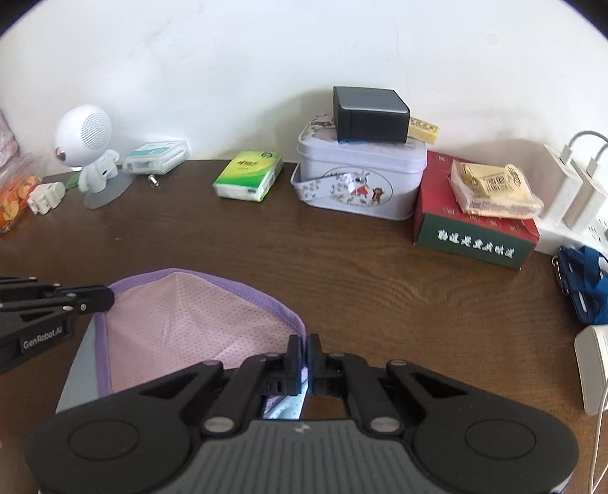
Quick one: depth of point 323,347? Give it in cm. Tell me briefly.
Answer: Approximately 16.8 cm.
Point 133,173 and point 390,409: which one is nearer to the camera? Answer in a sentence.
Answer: That's point 390,409.
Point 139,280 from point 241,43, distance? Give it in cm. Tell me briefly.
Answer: Best guess: 23.3 cm.
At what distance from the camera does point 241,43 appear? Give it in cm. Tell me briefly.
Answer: Around 19.3 cm.
